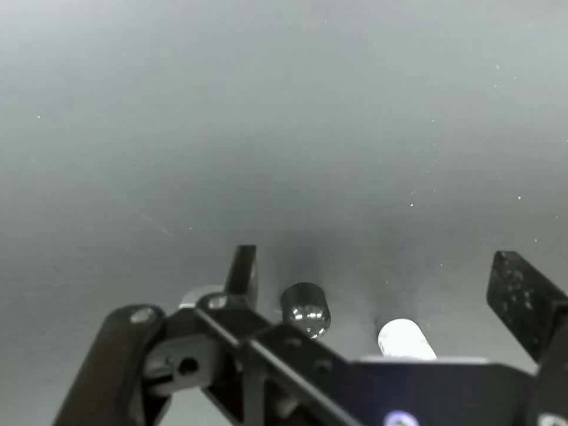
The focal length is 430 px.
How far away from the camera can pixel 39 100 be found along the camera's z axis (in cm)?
40.8

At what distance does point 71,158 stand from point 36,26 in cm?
11.9

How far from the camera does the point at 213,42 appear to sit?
402mm

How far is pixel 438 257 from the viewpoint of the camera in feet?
1.617

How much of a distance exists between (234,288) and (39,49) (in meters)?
0.376

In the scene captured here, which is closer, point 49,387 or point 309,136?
point 309,136

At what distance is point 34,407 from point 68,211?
25.8 cm

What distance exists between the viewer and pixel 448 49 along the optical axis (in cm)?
41.7

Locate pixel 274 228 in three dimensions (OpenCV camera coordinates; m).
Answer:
(-0.010, 0.017, 0.467)

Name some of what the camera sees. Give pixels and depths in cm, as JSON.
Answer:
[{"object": "lid", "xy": [305, 310], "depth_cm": 45.7}, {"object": "bottle", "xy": [404, 338], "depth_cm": 48.2}]

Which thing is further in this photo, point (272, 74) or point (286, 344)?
point (272, 74)

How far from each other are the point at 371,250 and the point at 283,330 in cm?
39.9

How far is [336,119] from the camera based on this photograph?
1.417 ft

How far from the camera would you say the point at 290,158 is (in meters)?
0.442

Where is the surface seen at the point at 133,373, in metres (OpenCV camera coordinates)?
(-0.031, 0.033, 0.089)

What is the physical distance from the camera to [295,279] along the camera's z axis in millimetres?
490

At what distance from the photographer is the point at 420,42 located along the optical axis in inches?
16.27

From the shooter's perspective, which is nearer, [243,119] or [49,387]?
[243,119]
